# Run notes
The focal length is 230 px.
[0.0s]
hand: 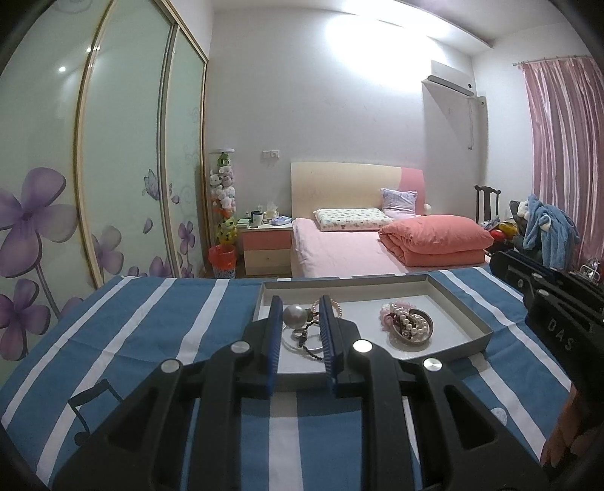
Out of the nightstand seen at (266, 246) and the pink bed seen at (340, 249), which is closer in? pink bed
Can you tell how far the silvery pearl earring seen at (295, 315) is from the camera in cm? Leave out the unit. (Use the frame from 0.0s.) 12
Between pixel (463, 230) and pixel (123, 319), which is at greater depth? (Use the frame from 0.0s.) pixel (463, 230)
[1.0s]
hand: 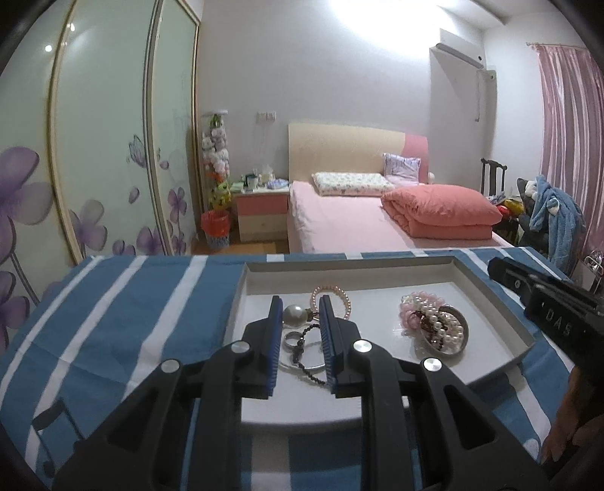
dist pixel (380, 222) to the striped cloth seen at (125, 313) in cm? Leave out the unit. 132
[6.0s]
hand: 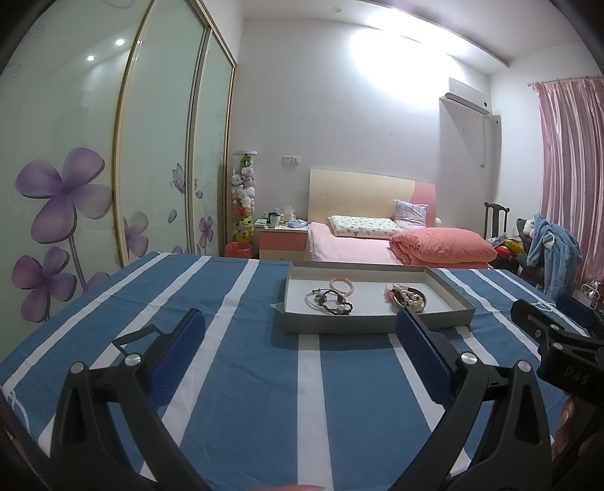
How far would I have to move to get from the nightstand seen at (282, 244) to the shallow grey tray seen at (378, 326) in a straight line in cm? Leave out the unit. 186
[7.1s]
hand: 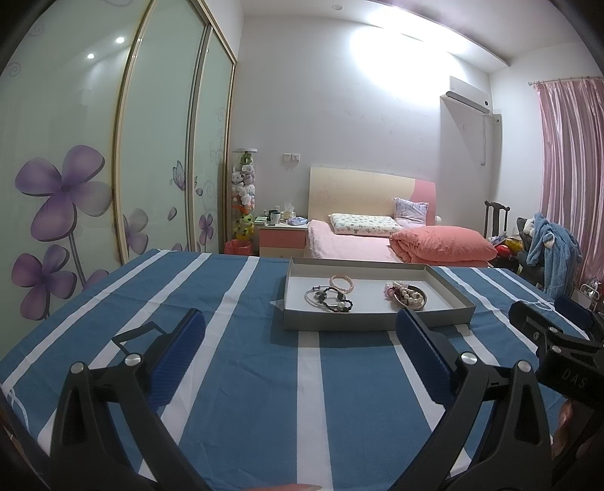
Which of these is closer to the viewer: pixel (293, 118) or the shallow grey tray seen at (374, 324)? shallow grey tray seen at (374, 324)
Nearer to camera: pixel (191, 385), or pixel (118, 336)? pixel (191, 385)
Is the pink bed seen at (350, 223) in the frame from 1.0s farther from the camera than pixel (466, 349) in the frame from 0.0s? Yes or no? Yes.
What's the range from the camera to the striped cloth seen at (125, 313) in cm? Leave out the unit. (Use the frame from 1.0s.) 23
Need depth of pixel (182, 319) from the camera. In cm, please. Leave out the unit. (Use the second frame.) 24
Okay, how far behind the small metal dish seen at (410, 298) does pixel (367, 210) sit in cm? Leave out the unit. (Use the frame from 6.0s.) 196
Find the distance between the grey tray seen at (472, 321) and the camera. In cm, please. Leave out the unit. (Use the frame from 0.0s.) 27
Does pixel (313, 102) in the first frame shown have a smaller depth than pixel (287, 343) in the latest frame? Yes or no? No.
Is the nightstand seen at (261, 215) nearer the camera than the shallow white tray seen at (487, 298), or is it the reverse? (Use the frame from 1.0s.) shallow white tray
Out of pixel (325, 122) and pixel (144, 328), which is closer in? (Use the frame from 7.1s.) pixel (144, 328)
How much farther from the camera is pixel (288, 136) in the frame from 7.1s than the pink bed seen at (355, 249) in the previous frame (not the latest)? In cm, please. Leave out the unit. 52
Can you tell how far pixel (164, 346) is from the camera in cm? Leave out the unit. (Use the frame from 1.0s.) 20
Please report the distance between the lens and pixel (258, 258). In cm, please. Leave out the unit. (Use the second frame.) 37
